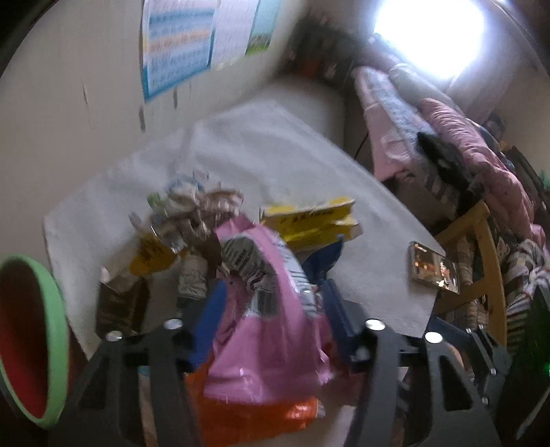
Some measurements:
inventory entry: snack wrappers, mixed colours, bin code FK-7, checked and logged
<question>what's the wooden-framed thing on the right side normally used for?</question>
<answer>it looks like a chair, which is normally used for sitting on.</answer>
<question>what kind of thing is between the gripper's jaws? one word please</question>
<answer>wrapper</answer>
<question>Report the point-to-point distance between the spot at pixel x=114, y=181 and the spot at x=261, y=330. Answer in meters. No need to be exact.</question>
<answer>0.31 metres.</answer>
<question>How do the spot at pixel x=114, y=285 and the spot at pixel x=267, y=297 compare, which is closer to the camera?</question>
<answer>The spot at pixel x=267, y=297.</answer>
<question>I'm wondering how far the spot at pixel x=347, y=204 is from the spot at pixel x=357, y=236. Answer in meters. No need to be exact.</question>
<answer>0.05 metres.</answer>
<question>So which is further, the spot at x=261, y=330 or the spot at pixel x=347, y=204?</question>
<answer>The spot at pixel x=347, y=204.</answer>
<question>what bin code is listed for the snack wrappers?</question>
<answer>bin code FK-7</answer>
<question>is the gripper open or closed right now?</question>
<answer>the gripper is open, with its two jaws spread apart.</answer>
